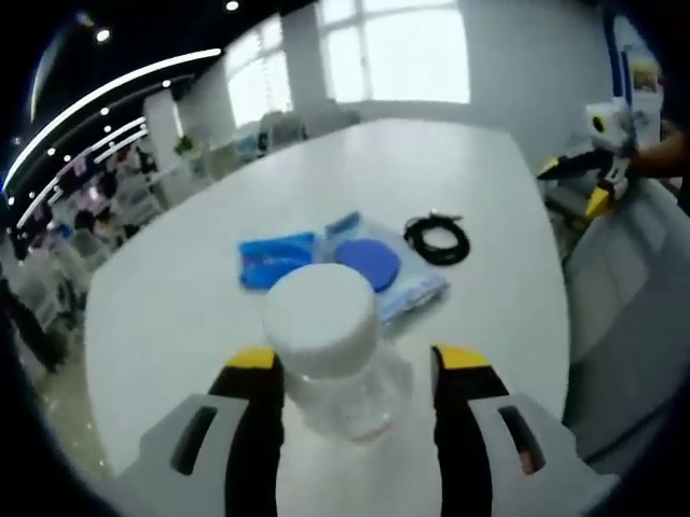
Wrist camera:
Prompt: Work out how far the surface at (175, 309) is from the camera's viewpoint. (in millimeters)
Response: 287

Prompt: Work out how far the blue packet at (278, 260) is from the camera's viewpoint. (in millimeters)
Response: 314

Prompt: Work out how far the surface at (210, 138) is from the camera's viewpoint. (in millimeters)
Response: 4112

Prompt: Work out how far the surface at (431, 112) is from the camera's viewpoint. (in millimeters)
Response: 1997

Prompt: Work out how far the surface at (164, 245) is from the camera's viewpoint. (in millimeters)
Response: 473

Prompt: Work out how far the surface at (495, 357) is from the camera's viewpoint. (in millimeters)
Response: 189

